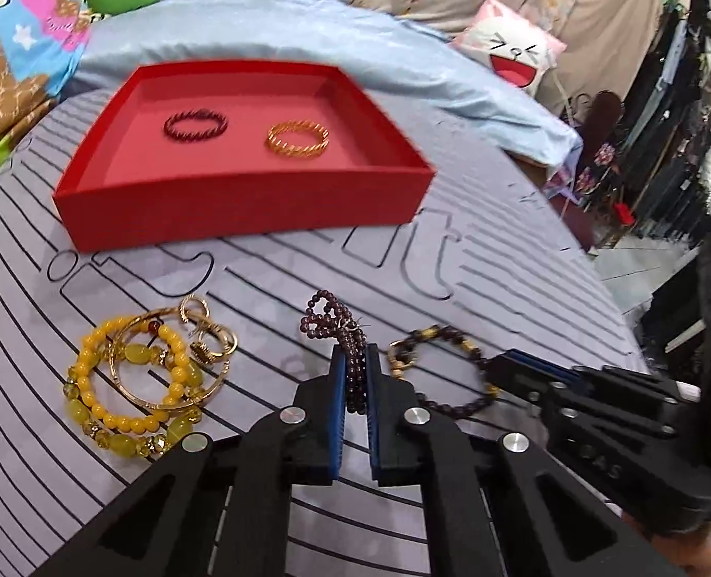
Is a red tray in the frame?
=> Yes.
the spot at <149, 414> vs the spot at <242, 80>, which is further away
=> The spot at <242, 80>.
